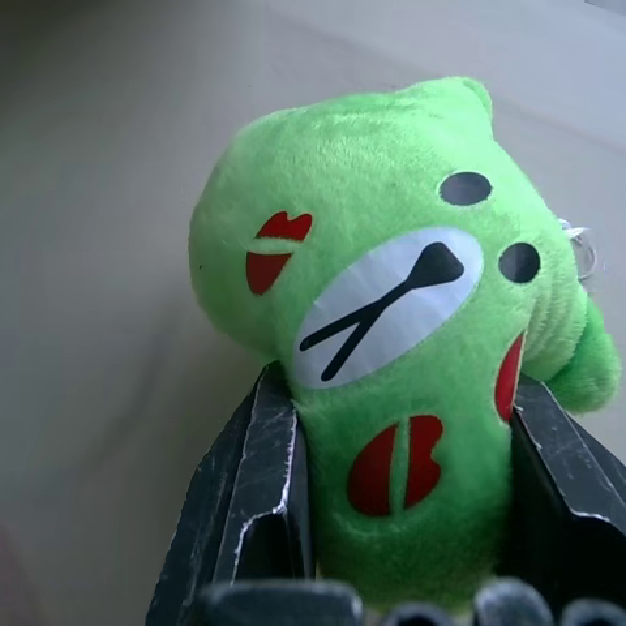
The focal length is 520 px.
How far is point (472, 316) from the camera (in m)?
0.069
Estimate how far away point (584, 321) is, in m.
0.084
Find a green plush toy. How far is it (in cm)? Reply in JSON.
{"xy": [394, 314], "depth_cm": 7.0}
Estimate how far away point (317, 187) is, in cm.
8.2
